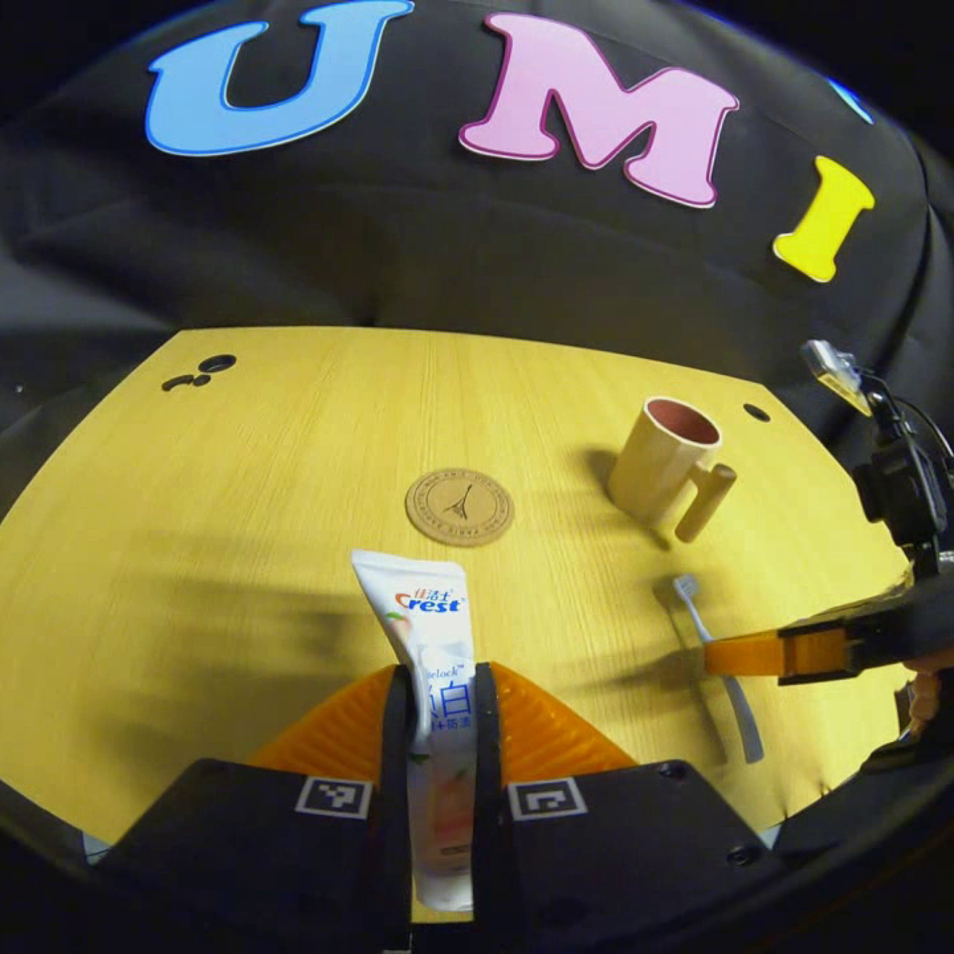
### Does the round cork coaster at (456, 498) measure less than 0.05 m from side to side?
No

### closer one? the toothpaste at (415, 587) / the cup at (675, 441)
The toothpaste

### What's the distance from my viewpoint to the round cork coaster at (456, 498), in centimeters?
36.4 cm

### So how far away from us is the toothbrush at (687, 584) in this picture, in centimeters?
31.0 cm

